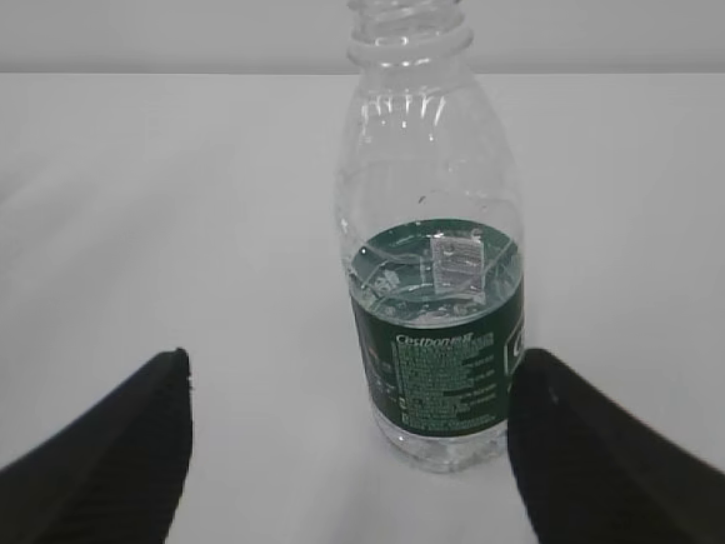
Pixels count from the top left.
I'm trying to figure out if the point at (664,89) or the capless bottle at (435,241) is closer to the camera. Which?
the capless bottle at (435,241)
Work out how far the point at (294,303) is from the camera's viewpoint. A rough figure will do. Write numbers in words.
thirteen inches
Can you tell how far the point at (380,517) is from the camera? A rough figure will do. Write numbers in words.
nine inches
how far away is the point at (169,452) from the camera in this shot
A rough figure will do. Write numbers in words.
four inches
